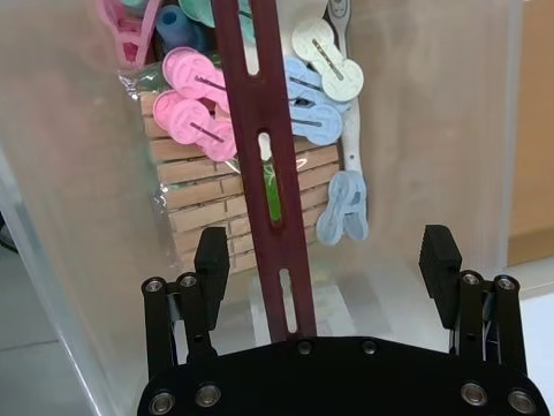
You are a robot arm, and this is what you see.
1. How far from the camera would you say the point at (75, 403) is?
106.6 cm.
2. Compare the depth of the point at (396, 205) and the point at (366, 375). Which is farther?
The point at (396, 205).
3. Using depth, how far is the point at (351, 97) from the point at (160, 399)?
20.3 cm.
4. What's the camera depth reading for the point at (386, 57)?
30.9 cm.
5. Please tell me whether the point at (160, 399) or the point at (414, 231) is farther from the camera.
The point at (414, 231).
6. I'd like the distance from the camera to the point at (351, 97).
26.5 cm.
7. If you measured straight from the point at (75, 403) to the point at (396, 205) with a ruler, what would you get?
100.9 cm.
